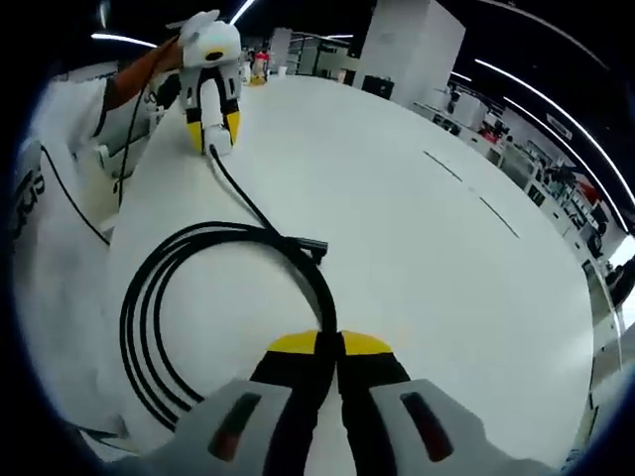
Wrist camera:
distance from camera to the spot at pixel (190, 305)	11.6 centimeters
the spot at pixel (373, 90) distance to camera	230.2 centimeters
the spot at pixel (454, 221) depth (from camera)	25.2 centimeters
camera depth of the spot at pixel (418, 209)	24.8 centimeters
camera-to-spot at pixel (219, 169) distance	22.5 centimeters
